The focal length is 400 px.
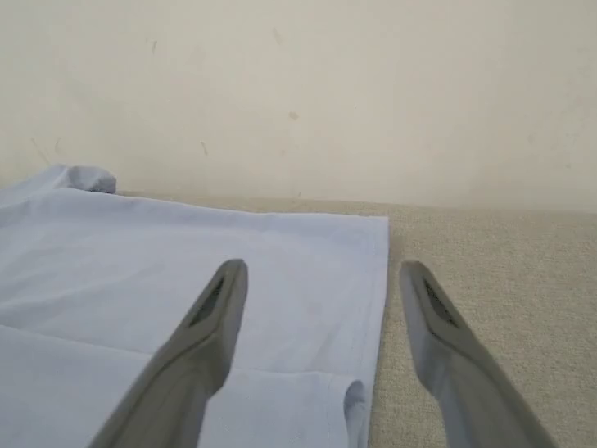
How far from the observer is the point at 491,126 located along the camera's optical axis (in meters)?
0.438

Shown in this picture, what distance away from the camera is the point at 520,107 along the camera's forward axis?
1.369 ft

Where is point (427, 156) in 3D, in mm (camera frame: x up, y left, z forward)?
(81, -156, 477)

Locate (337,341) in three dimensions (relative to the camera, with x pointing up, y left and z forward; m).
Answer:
(-0.073, -0.024, 0.250)

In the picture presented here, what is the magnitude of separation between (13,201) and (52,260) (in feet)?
0.433

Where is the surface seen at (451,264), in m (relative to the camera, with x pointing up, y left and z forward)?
(-0.031, -0.119, 0.306)

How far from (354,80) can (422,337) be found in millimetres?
402

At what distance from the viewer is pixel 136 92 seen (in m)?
0.516

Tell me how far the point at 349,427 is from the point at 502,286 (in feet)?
0.506

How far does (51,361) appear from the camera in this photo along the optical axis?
25.8cm

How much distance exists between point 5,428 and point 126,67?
408 millimetres

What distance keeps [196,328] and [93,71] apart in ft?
1.742

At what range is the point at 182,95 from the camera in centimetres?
50.3

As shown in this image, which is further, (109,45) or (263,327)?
(109,45)

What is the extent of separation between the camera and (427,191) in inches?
19.92

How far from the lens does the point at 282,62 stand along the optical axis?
0.446m

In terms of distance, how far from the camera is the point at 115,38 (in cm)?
47.3

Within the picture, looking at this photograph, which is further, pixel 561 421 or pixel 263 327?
pixel 263 327

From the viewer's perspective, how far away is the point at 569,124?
1.365 feet

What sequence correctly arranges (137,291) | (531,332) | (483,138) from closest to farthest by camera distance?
(531,332) < (137,291) < (483,138)

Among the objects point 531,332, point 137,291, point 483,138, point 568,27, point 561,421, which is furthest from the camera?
point 483,138

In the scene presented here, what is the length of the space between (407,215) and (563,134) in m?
0.218

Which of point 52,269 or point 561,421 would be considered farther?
point 52,269
